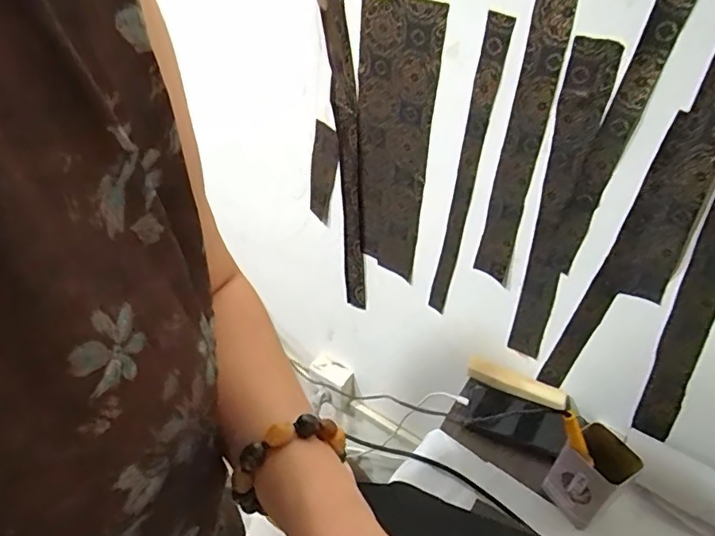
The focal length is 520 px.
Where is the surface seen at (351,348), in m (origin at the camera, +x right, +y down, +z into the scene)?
(-0.011, 0.158, 1.014)

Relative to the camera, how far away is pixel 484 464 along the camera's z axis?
0.702 meters

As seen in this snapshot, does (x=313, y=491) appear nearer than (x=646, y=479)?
Yes

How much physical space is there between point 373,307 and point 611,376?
0.395 metres

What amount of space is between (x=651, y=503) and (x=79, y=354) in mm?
719

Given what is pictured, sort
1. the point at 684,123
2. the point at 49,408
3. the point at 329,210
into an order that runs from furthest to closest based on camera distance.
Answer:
the point at 329,210 > the point at 684,123 > the point at 49,408

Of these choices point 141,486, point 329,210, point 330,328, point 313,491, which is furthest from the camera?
point 330,328

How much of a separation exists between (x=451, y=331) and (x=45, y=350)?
0.699 metres

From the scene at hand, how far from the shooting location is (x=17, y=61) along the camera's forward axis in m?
0.183

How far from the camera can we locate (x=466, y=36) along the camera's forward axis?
578 mm

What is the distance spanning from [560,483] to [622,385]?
161 mm

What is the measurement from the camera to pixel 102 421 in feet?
0.666

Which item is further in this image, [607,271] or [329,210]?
[329,210]

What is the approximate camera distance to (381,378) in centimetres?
99.1

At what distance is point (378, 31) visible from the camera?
2.084ft

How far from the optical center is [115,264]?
8.37 inches

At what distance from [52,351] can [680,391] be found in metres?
0.716

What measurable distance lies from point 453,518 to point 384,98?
522mm

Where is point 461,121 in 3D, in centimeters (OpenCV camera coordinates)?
(12.8, -18.0, 63.8)

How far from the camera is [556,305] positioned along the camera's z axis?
70.0cm

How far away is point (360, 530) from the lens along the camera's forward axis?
267mm

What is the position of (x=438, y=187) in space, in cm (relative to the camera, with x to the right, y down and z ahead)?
(11.1, -11.0, 70.7)

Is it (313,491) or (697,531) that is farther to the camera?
(697,531)
